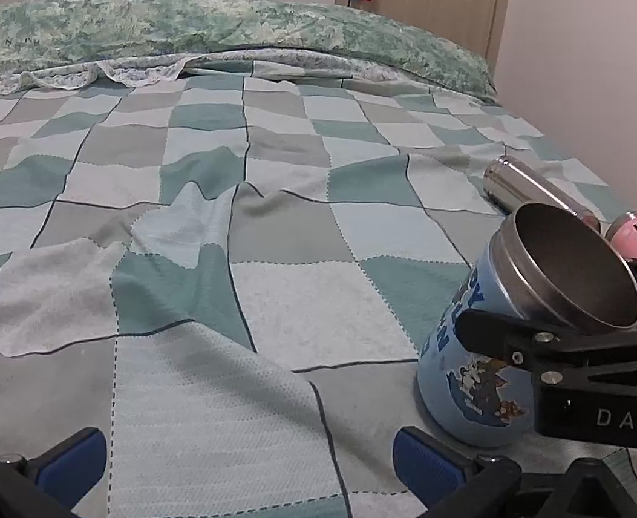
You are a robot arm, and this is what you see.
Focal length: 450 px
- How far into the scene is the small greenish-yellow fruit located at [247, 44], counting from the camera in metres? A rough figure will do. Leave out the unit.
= no small greenish-yellow fruit in view
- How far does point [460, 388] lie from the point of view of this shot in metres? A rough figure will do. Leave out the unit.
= 0.20
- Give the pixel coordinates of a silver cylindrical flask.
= [531, 188]
